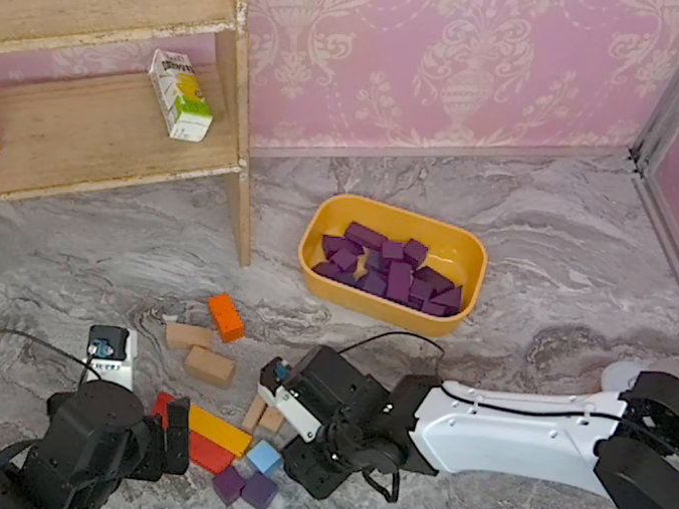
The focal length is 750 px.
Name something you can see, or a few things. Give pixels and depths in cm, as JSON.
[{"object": "wooden two-tier shelf", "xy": [21, 65], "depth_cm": 113.3}, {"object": "natural wood flat brick", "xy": [209, 364], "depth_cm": 96.0}, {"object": "purple cube brick", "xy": [258, 490], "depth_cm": 86.2}, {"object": "yellow wooden brick", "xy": [204, 424], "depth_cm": 92.5}, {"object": "white green juice carton", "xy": [186, 113], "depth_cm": 90.6}, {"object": "orange wooden brick", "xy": [229, 324], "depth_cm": 100.1}]
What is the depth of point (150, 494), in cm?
88.2
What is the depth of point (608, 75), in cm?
115.2
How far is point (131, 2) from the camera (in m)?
0.775
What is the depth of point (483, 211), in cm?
116.0
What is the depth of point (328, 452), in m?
0.775
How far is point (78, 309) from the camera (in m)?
1.045
